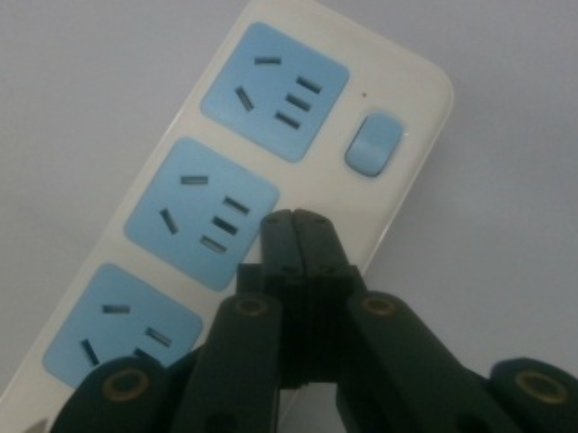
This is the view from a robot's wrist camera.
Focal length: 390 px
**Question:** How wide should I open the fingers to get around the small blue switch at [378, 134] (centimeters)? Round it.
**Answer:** 1cm

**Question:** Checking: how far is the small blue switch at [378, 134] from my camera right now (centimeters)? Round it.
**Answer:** 11cm

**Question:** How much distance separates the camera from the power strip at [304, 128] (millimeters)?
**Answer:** 113mm

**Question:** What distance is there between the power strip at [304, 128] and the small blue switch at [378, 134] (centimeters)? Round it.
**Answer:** 2cm

